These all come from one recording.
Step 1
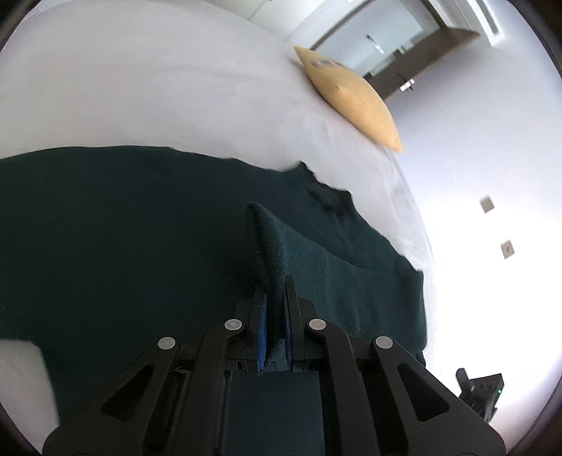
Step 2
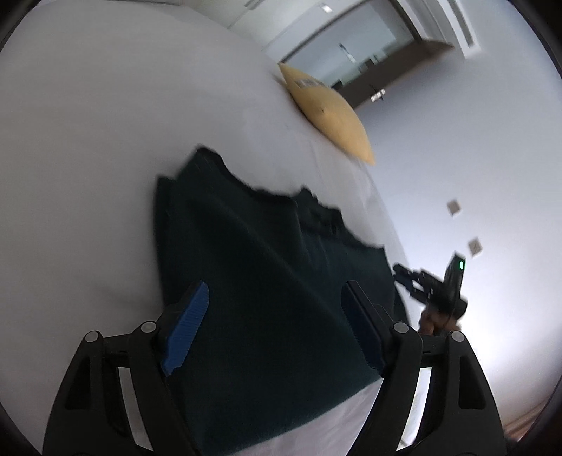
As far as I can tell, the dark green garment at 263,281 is 0.19 m from the camera.
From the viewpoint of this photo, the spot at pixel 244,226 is 0.20 m away.
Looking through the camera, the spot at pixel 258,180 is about 0.28 m away.
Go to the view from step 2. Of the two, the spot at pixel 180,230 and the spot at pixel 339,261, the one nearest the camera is the spot at pixel 180,230.
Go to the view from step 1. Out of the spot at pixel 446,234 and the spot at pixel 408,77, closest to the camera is the spot at pixel 446,234.
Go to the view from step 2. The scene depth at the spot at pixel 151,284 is 0.14 m.
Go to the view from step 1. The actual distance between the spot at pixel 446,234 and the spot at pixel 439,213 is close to 0.19 m.
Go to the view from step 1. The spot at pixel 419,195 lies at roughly 1.53 m from the camera.
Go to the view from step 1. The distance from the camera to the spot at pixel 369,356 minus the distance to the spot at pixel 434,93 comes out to -1.41 m.
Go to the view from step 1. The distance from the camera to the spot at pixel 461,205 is 1.20 m.
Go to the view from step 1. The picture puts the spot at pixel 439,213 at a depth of 1.34 m.
